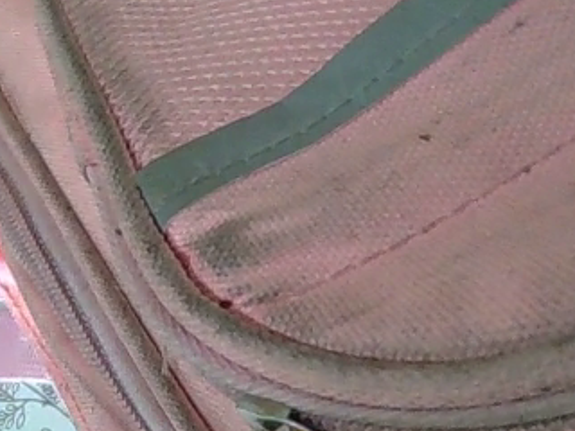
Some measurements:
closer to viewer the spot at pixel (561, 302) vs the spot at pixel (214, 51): the spot at pixel (561, 302)
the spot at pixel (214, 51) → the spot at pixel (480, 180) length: 0.046 meters
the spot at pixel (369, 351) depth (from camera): 0.081 meters
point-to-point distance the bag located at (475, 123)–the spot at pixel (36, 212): 0.076 meters
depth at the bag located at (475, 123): 0.089 meters
